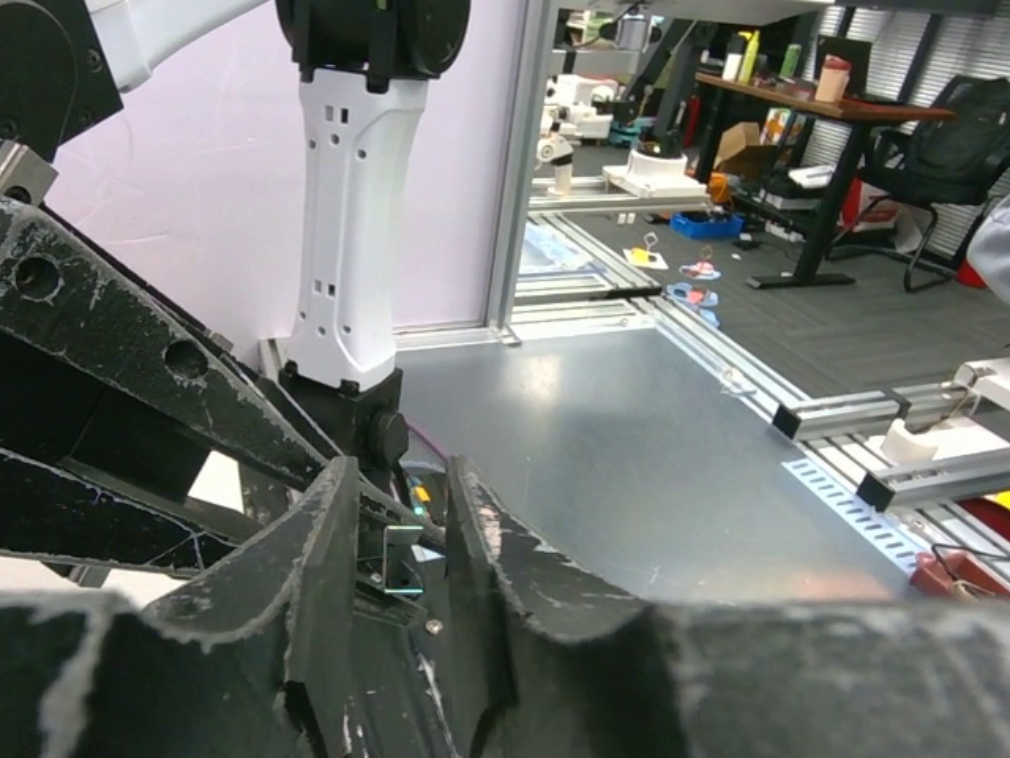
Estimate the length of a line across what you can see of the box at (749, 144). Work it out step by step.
Real span ≈ 29.8 cm
Endpoints: (739, 174), (756, 125)
Span in pixels = √((756 - 739)² + (174 - 125)²) = 52 px
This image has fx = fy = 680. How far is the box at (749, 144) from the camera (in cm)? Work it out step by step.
Distance = focal length · real span / span in pixels = 680 · 29.8 / 52 = 389.7 cm
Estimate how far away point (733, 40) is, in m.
3.27
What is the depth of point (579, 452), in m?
0.66
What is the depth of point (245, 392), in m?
0.15
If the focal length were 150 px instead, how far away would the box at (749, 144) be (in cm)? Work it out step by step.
Distance = focal length · real span / span in pixels = 150 · 29.8 / 52 = 86.0 cm
